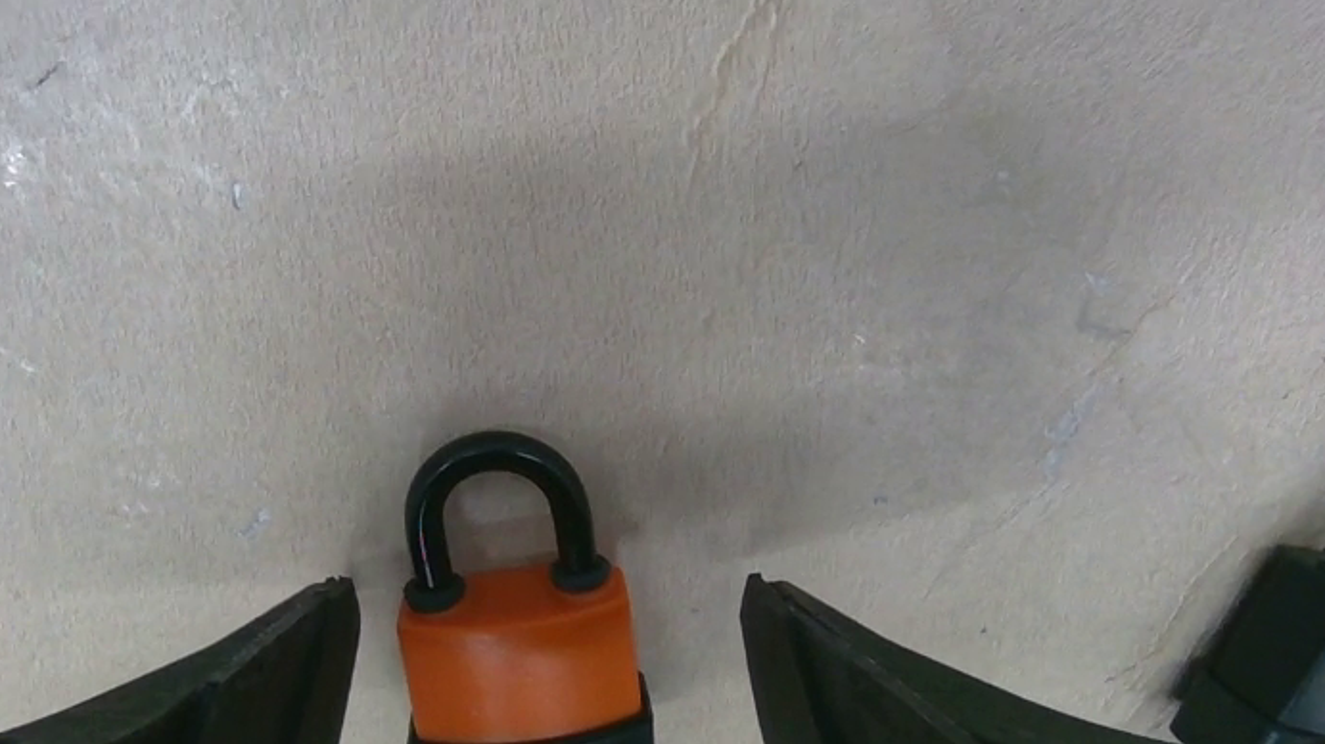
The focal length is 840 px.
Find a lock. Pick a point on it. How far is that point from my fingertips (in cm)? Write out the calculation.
Where the fingertips would meet: pixel (552, 588), depth: about 14.8 cm
Lock: pixel (528, 735), depth: about 15.0 cm
Forward = object depth - fingertip depth = 15.0 - 14.8 = 0.2 cm
Right of the fingertips: about -0.4 cm
Down from the fingertips: about 2.7 cm
Distance = sqrt(forward^2 + right^2 + down^2) = sqrt(0.2^2 + (-0.4)^2 + 2.7^2) = 2.7 cm
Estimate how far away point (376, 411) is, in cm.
14.5
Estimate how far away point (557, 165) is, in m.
0.129
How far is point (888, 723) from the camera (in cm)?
8.7
